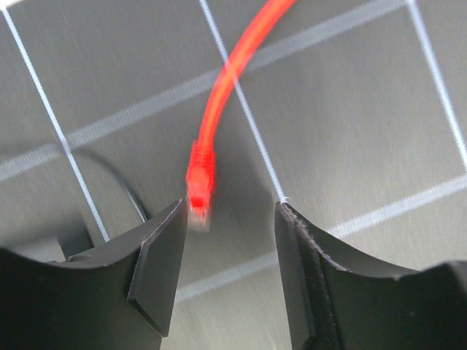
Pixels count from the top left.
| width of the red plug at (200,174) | 0.6 inches |
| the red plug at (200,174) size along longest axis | 1.8 inches |
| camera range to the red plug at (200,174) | 6.1 inches |
